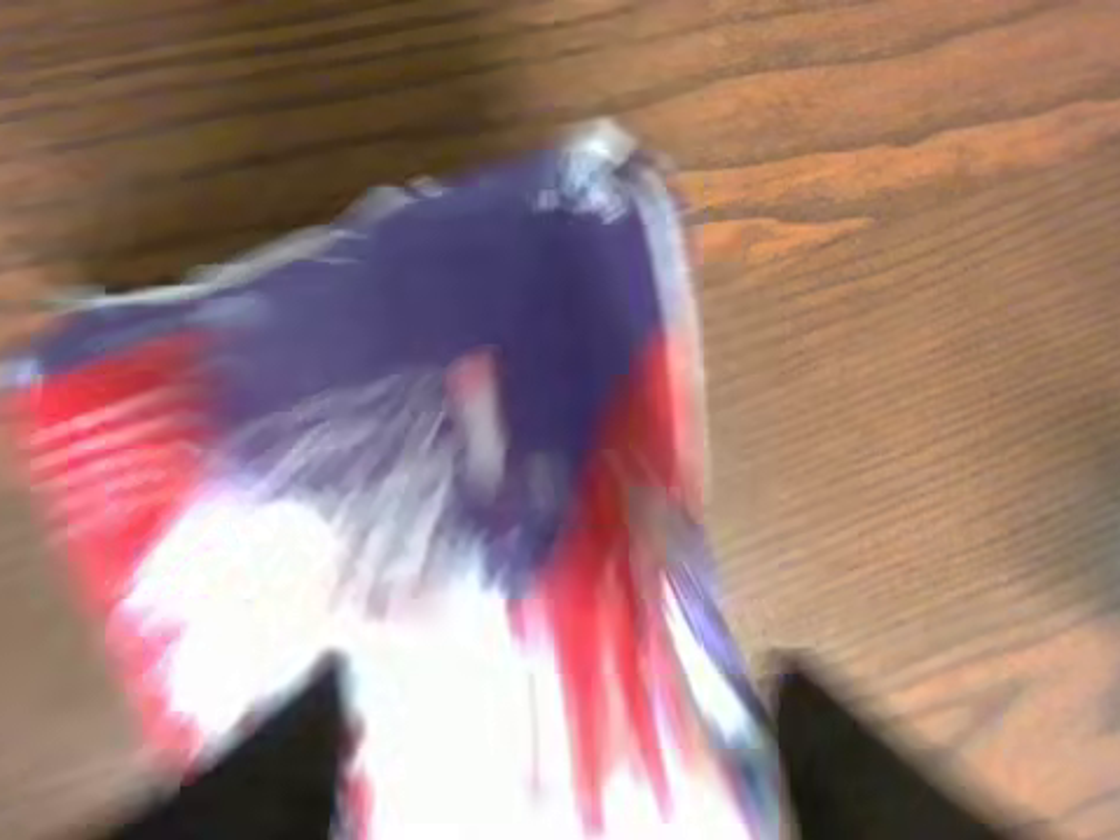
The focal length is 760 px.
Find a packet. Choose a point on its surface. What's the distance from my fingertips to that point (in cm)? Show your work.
Where the fingertips would meet: pixel (550, 691), depth ≈ 9.5 cm
Packet: pixel (363, 434), depth ≈ 19.7 cm
Ahead = object depth − fingertip depth = 19.7 − 9.5 = 10.2 cm
Right of the fingertips ≈ -4.9 cm
Down from the fingertips ≈ -3.1 cm
Straight-line distance = √(ahead² + right² + down²) = √(10.2² + (-4.9)² + (-3.1)²) = 11.7 cm
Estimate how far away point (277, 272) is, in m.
0.189
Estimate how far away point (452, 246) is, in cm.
19.5
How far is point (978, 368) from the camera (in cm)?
25.0
